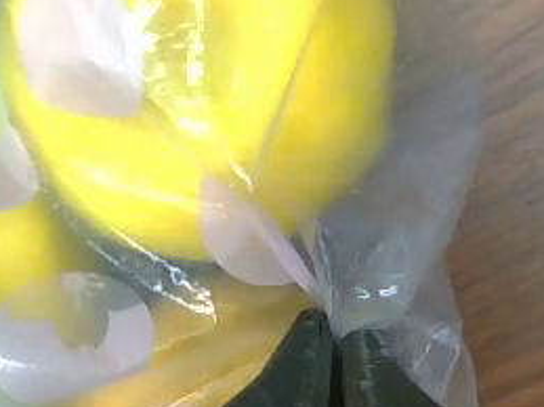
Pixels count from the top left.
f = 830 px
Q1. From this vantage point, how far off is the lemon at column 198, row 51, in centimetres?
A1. 14.4 centimetres

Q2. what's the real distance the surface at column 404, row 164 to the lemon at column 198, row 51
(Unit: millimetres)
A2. 61 millimetres

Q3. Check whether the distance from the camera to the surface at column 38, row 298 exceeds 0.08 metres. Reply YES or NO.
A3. YES

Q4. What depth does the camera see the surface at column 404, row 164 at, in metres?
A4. 0.184 metres

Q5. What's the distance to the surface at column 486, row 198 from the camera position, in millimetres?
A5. 189 millimetres

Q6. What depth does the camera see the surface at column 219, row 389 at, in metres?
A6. 0.157 metres

